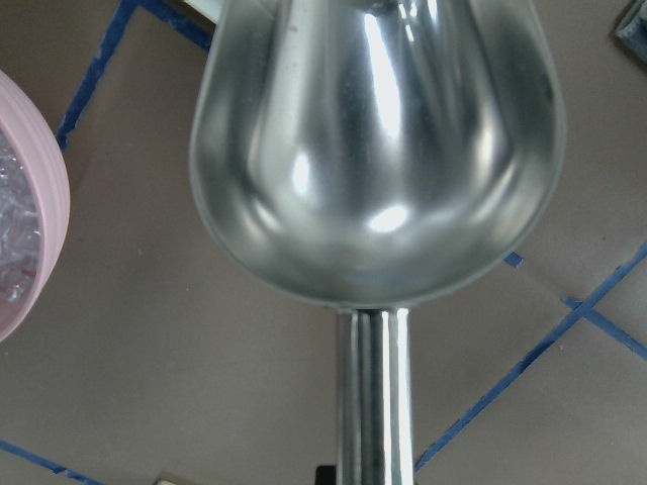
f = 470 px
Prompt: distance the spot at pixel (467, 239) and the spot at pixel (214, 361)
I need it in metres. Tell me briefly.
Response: Straight line: 0.301 metres.

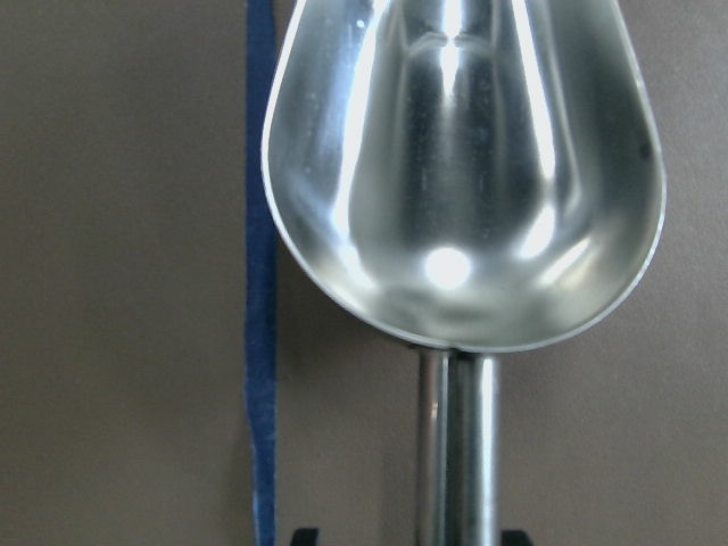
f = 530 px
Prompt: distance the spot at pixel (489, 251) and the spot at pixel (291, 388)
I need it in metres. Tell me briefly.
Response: Straight line: 0.073 metres.

